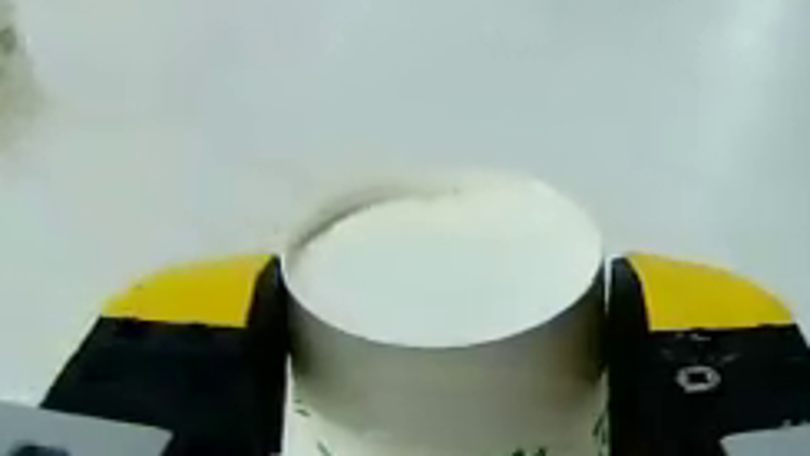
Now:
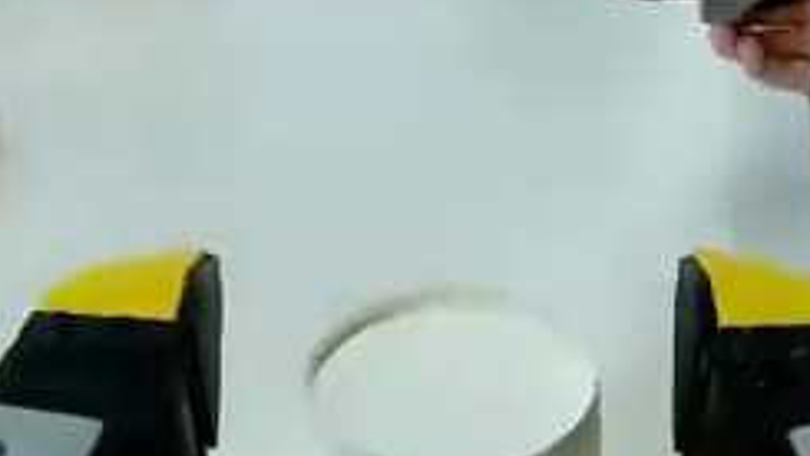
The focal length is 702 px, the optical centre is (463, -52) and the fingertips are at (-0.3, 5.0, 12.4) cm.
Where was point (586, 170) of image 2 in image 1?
[626, 117]
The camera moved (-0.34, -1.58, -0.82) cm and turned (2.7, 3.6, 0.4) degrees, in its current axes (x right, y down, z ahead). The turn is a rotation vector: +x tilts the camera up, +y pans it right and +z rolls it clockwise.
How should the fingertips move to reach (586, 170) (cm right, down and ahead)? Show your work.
Match in image 1: (626, 117)
Lens distortion: too large to triangulate
Depth ≈ 36.4 cm
Right of the camera ≈ 6.7 cm
Down from the camera ≈ 12.0 cm
Offset = (right, down, depth) - fingertips = (6.7, 12.0, 36.4) - (-0.3, 5.0, 12.4) = (7.0, 7.0, 24.0) cm
Between the fingers? no
